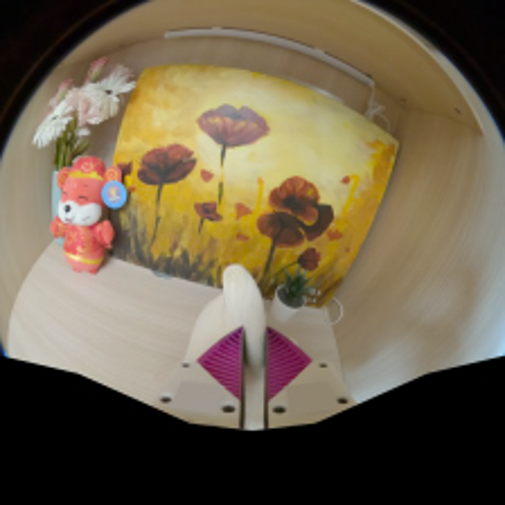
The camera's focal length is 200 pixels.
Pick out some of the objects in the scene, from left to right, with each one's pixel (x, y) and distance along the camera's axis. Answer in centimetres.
- yellow poppy painting: [264, 174], 28.3 cm
- flower vase: [280, 312], 34.2 cm
- small potted plant: [289, 296], 35.0 cm

